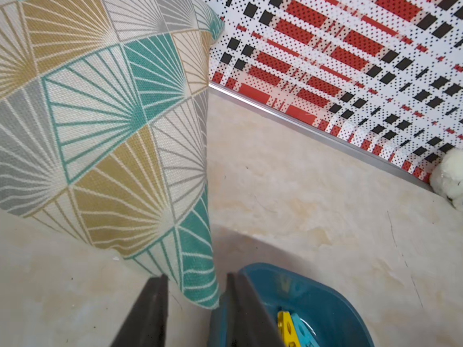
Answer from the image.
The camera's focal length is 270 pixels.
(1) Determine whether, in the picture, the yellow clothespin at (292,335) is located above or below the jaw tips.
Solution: Below
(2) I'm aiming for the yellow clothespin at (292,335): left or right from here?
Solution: Right
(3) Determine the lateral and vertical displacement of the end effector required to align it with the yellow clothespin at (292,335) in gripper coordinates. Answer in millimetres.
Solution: 110 mm right, 238 mm down
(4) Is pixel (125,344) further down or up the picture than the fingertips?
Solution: Down
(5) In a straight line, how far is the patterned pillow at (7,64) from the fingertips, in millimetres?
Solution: 187 mm
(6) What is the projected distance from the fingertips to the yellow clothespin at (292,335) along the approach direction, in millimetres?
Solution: 115 mm
